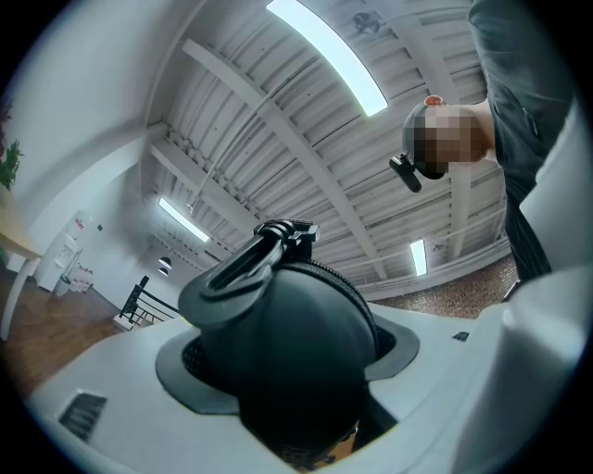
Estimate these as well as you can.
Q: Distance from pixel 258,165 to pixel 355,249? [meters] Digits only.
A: 2.26
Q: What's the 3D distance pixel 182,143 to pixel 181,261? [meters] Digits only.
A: 5.51
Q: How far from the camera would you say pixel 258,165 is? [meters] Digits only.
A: 1.73
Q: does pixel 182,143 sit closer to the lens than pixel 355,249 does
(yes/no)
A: yes
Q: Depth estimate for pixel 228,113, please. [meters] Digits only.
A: 1.25
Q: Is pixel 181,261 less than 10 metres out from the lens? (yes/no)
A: yes
